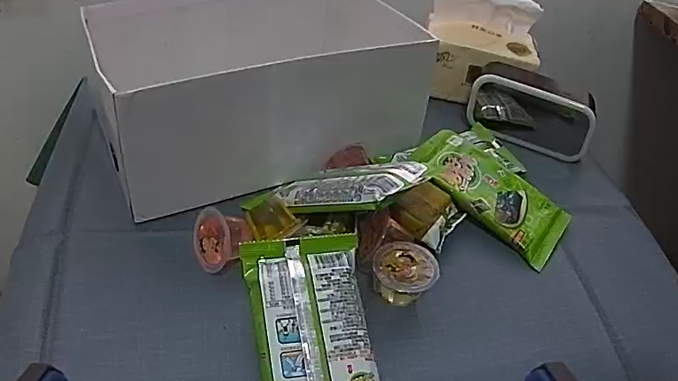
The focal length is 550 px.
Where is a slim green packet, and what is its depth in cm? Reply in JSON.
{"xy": [308, 314], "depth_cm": 33.3}
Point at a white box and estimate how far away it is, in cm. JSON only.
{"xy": [229, 90], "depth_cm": 39.4}
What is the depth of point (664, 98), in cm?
86.6
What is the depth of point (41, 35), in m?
0.682
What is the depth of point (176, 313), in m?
0.367
